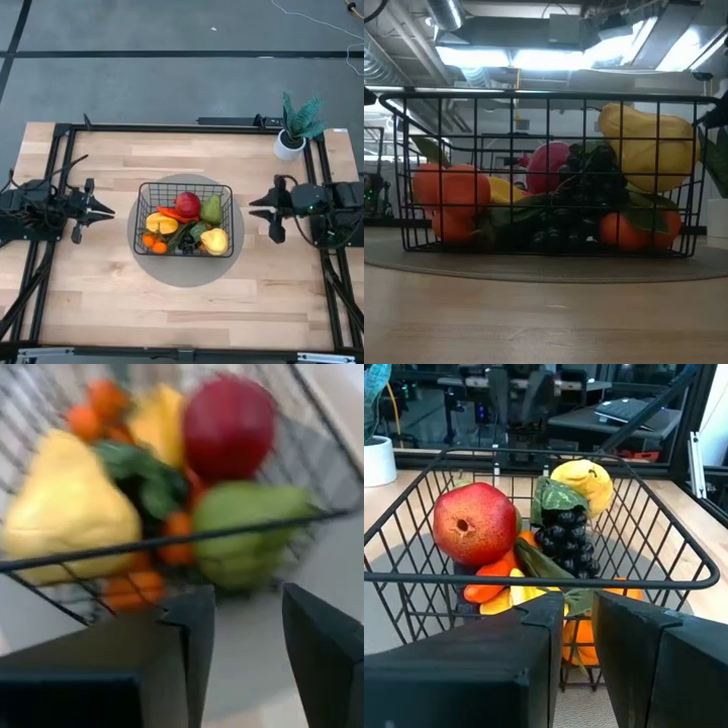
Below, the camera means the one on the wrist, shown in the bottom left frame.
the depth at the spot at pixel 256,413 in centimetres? Around 23.9 cm.
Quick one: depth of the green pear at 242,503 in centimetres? Approximately 21.3 cm.
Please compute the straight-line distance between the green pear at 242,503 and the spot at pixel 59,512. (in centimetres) They're about 11.0 cm apart.
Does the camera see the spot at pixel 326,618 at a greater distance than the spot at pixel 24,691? Yes.
